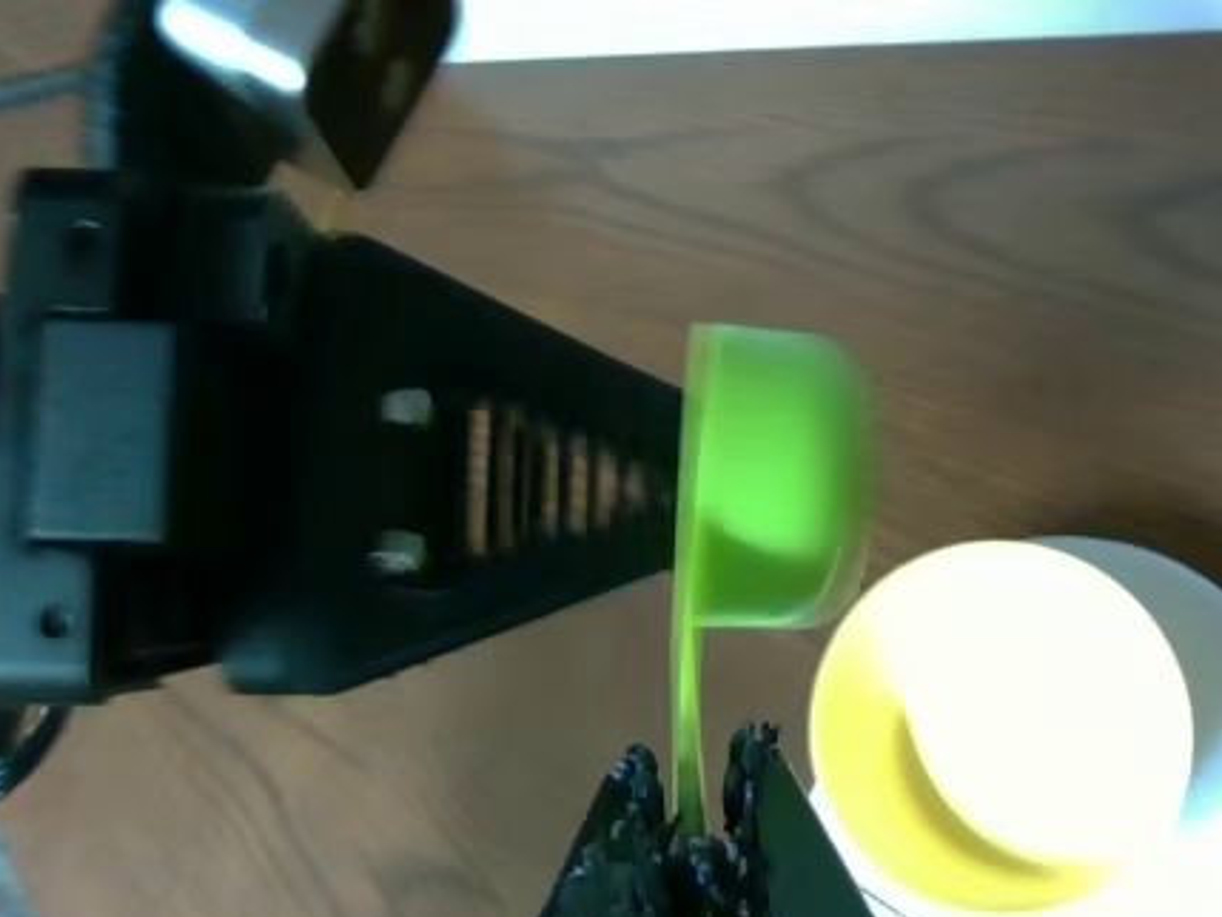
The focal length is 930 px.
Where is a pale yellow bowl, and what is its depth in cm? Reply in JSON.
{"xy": [998, 699], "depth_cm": 32.8}
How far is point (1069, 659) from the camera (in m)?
0.31
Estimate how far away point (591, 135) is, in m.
0.69
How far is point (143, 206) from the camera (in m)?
0.11
